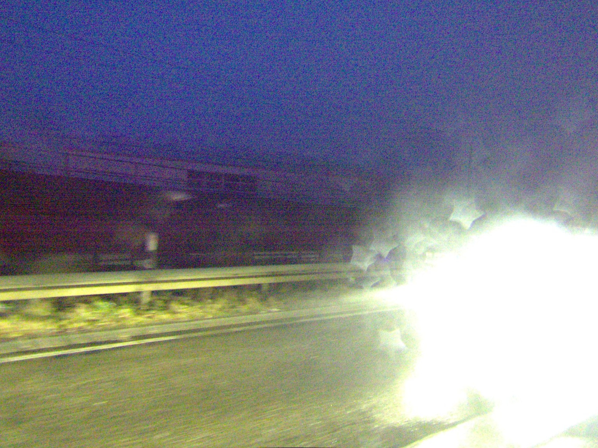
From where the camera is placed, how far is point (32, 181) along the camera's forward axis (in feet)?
44.5

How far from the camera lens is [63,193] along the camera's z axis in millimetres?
14083

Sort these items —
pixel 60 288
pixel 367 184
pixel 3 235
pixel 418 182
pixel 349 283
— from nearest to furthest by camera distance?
pixel 60 288
pixel 349 283
pixel 3 235
pixel 367 184
pixel 418 182

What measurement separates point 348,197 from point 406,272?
19.8 m

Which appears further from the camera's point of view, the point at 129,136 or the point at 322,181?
the point at 322,181

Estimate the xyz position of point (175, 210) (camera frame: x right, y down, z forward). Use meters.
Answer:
(-5.81, -0.59, 17.42)

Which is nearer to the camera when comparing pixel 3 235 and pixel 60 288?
pixel 60 288

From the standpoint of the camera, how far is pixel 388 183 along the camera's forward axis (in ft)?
101

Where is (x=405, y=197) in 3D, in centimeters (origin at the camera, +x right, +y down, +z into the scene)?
(921, -218, 3169)

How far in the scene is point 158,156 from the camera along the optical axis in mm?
22553

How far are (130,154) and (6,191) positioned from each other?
911 centimetres

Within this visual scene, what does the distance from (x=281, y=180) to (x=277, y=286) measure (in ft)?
64.7

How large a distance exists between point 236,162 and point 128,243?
27.6 ft

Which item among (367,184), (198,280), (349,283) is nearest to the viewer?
(198,280)

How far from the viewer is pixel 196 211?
1770 cm

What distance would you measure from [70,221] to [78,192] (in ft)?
25.3

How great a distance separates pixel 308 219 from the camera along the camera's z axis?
20555 millimetres

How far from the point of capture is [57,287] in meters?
4.78

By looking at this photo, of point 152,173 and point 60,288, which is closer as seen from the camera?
point 60,288

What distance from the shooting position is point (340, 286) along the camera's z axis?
7.27 metres

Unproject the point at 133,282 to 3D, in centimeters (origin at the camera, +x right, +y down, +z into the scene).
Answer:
(-235, 80, 523)

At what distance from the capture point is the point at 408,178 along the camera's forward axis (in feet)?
104

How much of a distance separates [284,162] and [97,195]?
1411 centimetres
